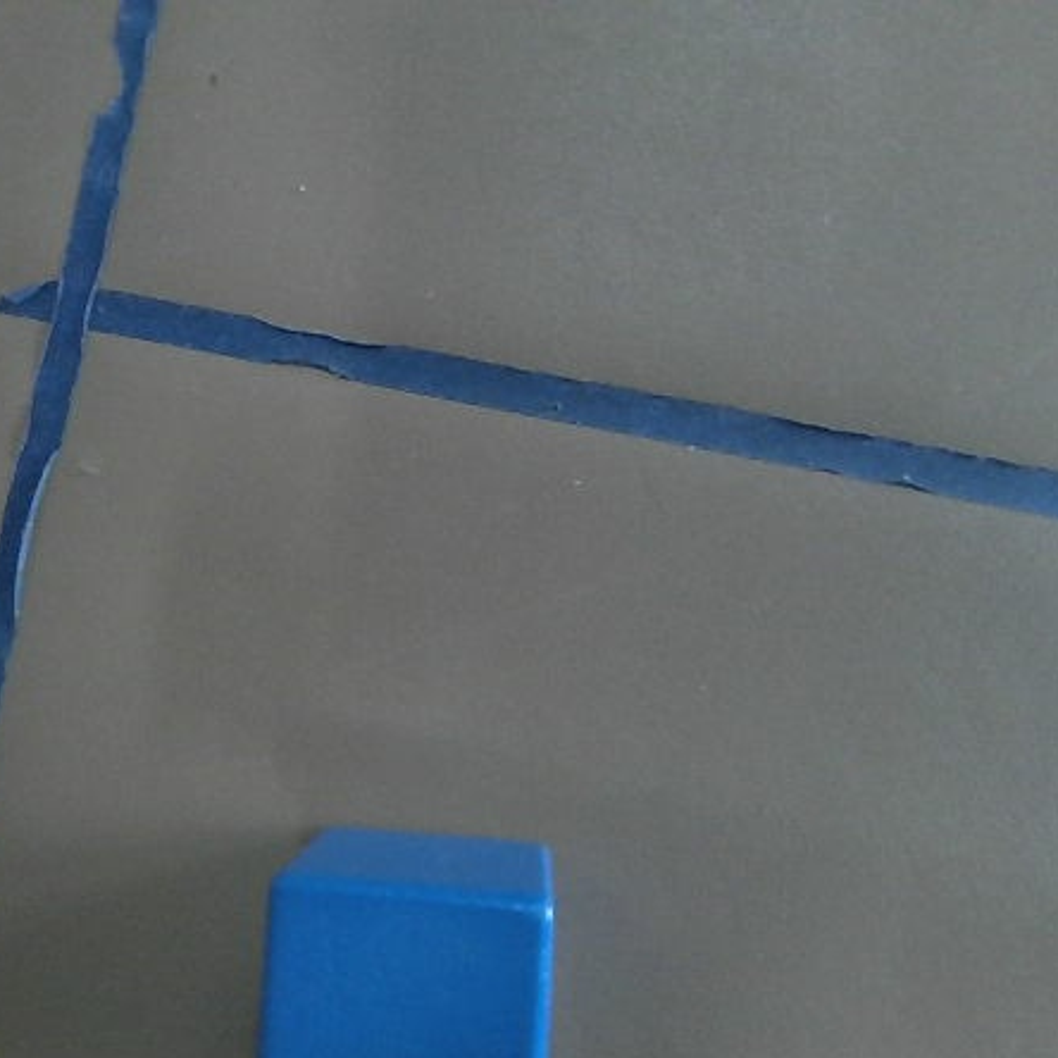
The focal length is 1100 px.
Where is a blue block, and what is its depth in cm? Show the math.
Location: (406, 1035)
Edge pixels: (264, 984), (550, 998)
Apparent span = sqrt((550 - 264)^2 + (998 - 984)^2) = 286 px
Physical span: about 5.0 cm
Distance = focal length * physical span / apparent span = 1100 * 5.0 / 286 = 19.2 cm
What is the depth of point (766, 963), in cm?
23.4
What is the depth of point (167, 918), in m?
0.247
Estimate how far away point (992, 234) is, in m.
0.236
